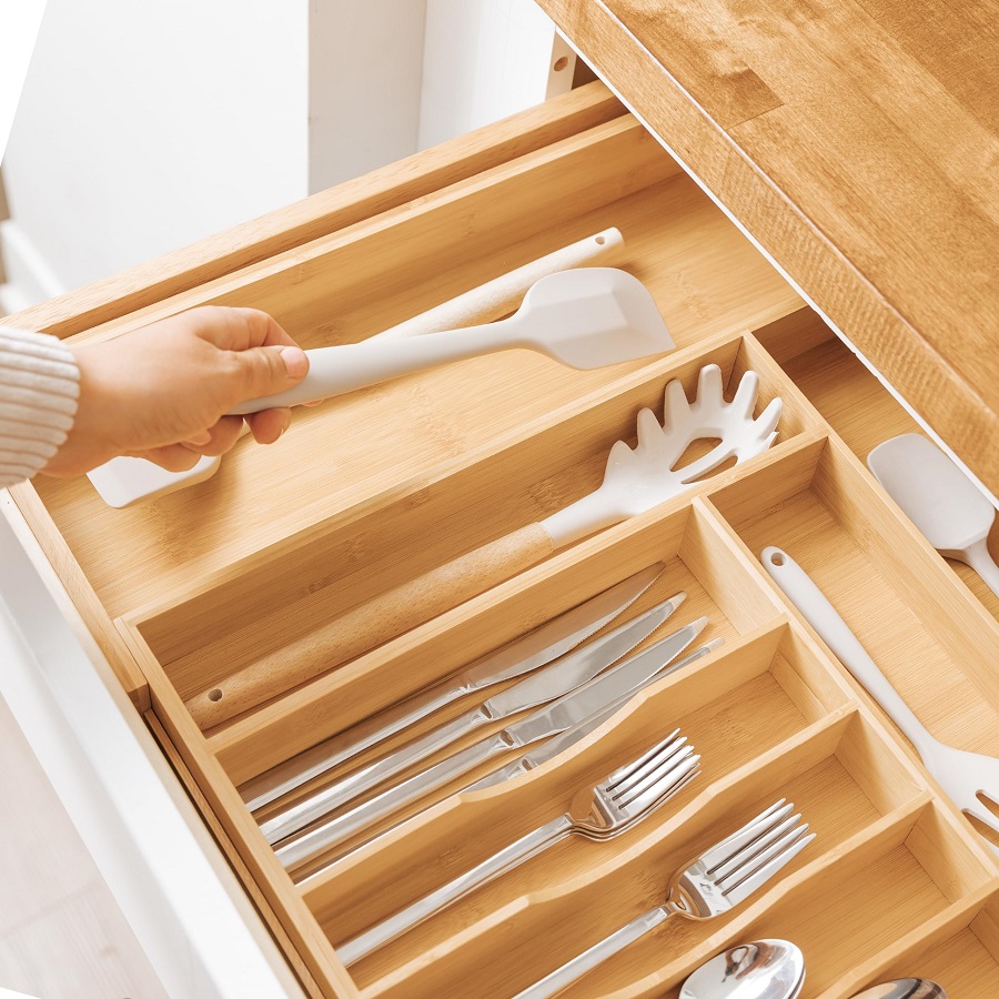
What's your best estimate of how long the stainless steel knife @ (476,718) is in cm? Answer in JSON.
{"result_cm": 21.1}

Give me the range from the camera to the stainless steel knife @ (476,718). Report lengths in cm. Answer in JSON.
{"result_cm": 81.3}

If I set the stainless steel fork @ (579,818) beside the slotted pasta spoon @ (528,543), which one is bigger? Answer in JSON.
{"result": "slotted pasta spoon"}

